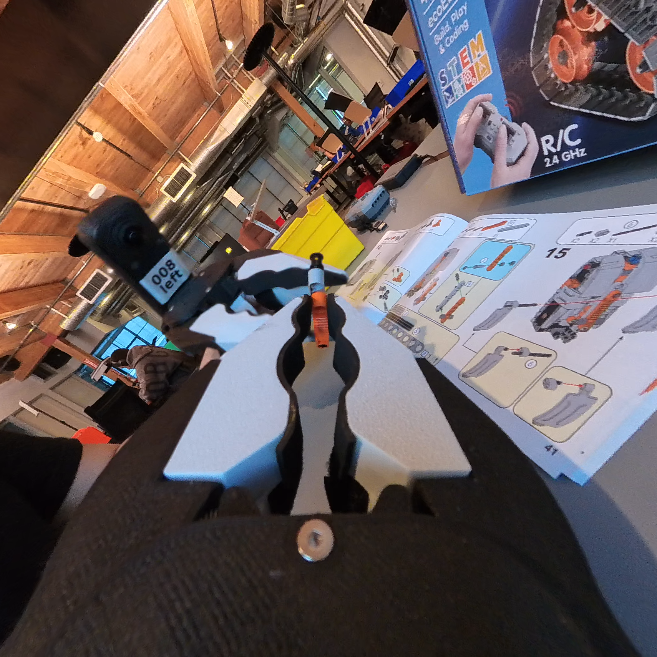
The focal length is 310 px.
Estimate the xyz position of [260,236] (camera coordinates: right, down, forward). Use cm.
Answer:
(-63.2, -85.6, 281.5)

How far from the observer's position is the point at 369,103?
4429 mm

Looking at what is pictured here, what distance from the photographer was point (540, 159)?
18.8cm

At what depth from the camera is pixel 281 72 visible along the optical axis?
2.714 m

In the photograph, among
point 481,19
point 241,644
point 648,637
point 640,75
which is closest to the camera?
point 241,644

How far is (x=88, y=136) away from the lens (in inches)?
150.73

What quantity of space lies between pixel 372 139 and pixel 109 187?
4047 millimetres

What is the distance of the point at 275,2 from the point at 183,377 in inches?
232.87

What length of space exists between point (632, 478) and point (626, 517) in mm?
12

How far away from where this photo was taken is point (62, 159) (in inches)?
147.21

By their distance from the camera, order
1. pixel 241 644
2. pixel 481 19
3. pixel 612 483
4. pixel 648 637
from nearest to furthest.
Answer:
1. pixel 241 644
2. pixel 648 637
3. pixel 612 483
4. pixel 481 19

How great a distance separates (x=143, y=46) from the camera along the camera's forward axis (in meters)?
3.550

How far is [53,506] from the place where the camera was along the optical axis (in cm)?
31.9

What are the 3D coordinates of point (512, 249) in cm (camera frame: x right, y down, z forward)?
(11.7, -5.0, 19.9)

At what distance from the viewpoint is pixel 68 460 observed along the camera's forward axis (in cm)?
34.4

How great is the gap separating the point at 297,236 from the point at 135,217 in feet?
0.863

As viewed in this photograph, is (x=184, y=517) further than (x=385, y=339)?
No

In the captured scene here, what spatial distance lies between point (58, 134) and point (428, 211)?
349.9 cm

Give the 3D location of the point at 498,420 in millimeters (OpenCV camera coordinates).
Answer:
(73, 39, 136)

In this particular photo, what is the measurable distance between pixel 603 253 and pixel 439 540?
0.544 ft

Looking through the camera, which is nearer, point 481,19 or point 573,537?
point 573,537

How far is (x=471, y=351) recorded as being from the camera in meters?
0.173

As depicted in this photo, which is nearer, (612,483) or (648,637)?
(648,637)
